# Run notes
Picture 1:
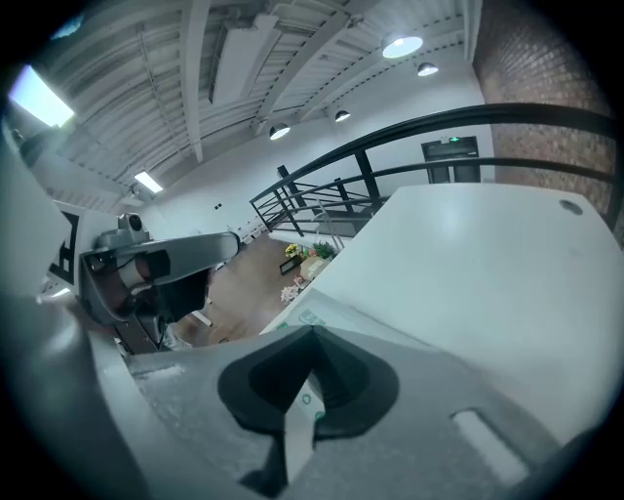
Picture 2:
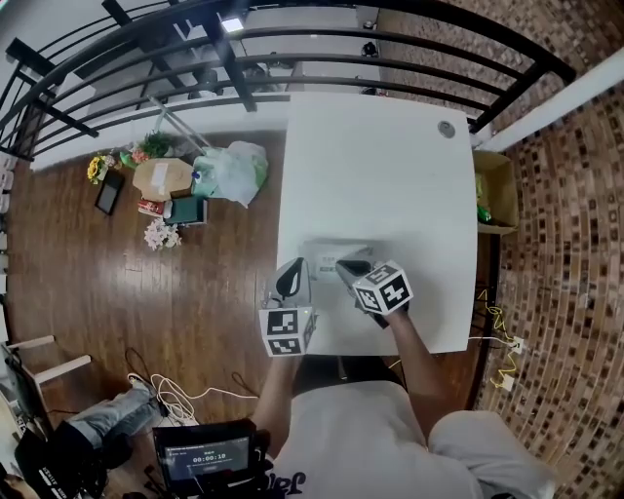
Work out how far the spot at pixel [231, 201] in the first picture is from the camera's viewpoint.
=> 3.78 metres
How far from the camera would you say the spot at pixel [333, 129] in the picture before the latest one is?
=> 5.19 metres
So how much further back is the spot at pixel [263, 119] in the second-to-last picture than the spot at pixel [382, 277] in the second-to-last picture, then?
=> 2.44 metres
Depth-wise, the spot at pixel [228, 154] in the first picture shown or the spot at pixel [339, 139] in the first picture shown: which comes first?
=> the spot at pixel [228, 154] in the first picture shown
